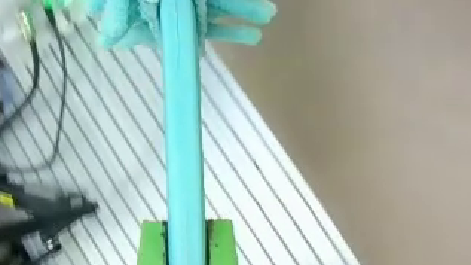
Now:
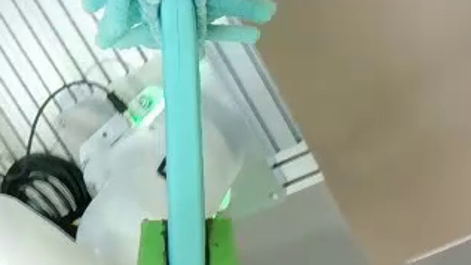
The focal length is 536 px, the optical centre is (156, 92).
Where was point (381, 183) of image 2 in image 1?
out of view
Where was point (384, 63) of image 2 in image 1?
out of view
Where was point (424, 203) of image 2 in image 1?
out of view
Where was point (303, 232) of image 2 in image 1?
out of view
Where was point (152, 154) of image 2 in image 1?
out of view
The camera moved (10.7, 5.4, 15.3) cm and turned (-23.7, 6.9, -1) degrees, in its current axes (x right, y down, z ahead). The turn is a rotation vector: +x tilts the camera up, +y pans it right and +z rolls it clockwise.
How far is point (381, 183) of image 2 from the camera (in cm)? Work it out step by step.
In image 1: out of view, so can't triangulate
Depth ~ 48.2 cm
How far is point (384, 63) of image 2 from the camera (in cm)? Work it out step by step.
In image 1: out of view, so can't triangulate
Depth ~ 44.3 cm
